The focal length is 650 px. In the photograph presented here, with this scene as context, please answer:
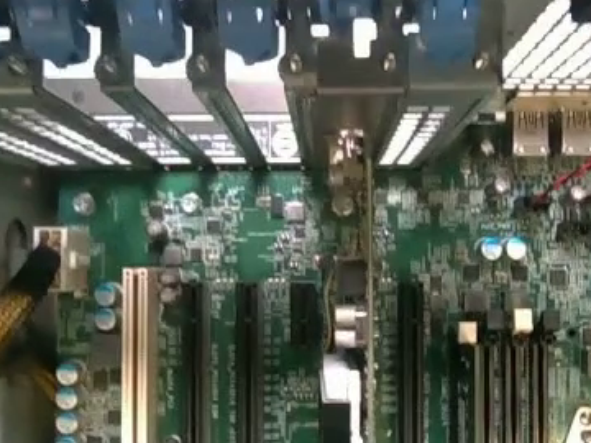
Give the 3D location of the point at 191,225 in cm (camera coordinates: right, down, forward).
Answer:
(-4.0, 0.2, 25.4)

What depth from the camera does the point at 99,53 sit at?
146mm

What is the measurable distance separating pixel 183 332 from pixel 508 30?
162 millimetres

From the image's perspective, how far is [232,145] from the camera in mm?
216

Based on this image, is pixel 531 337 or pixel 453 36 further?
pixel 531 337

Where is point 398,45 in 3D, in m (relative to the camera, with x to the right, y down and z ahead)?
(0.022, -0.038, 0.141)

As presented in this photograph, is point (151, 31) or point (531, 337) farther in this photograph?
point (531, 337)

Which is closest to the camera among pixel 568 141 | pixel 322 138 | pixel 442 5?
pixel 442 5

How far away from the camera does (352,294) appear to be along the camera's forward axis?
190mm

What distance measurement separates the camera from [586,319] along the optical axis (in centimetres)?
24.3

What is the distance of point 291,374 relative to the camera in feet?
0.809

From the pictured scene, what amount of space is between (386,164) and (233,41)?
121mm

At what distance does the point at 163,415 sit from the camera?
0.247 meters

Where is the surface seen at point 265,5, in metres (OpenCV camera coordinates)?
(-0.006, -0.043, 0.131)

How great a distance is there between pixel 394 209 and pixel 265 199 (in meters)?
0.051

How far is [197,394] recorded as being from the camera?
9.47 inches

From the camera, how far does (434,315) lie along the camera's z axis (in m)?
0.246

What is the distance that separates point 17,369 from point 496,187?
0.608ft

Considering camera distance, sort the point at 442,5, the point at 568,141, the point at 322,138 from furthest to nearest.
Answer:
the point at 568,141 → the point at 322,138 → the point at 442,5

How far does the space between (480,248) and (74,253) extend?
15.1 cm

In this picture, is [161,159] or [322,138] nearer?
[322,138]

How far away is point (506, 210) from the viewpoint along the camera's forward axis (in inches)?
9.76

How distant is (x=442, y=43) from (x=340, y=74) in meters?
0.023
